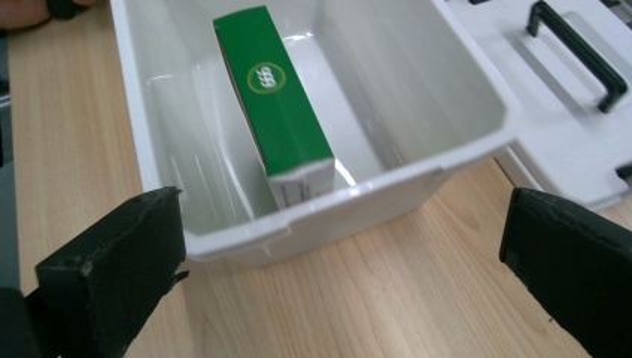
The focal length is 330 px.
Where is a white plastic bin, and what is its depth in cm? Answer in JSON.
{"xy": [389, 114], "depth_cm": 28.6}
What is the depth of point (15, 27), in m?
0.344
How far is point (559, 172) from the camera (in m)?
0.252
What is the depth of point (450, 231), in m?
0.259
